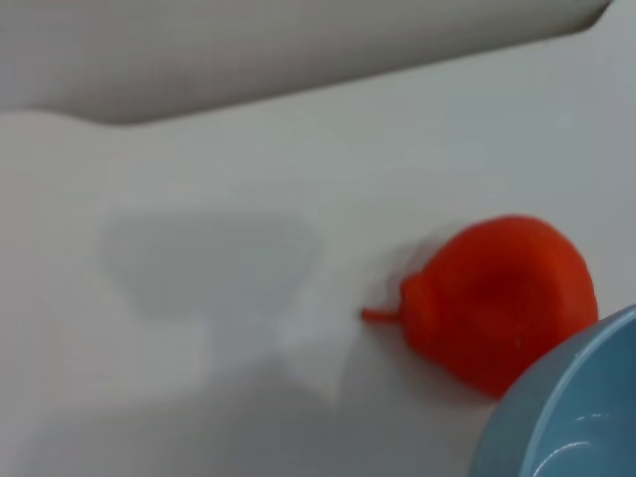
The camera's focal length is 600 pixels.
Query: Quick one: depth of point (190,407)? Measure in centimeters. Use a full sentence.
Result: Relative to the camera, point (190,407) sits at a depth of 26.8 cm.
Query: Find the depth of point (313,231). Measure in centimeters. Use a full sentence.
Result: In this image, the depth of point (313,231) is roughly 31.5 cm.
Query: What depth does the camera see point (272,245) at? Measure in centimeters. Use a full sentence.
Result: Measured from the camera, point (272,245) is 30.8 cm away.
